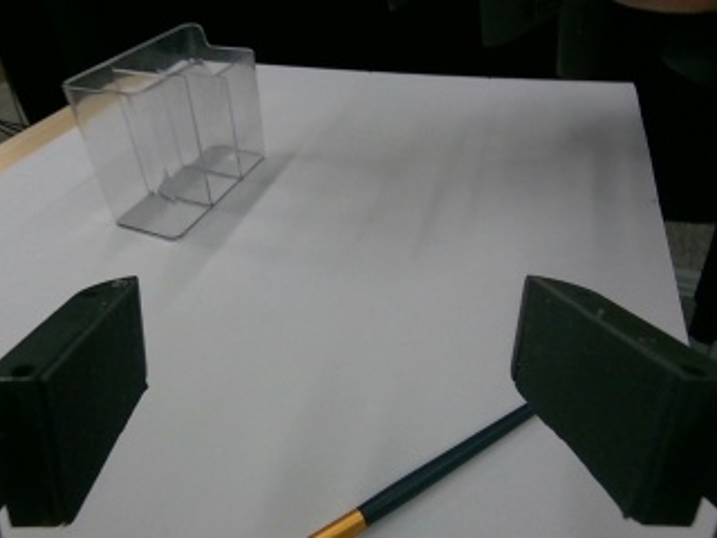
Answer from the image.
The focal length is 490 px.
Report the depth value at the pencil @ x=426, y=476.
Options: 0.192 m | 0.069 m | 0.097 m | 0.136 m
0.192 m
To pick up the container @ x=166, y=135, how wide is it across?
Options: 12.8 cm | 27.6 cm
12.8 cm
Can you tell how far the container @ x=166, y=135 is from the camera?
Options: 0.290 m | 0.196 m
0.290 m
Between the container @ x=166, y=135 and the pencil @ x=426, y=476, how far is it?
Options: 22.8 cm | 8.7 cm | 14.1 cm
22.8 cm
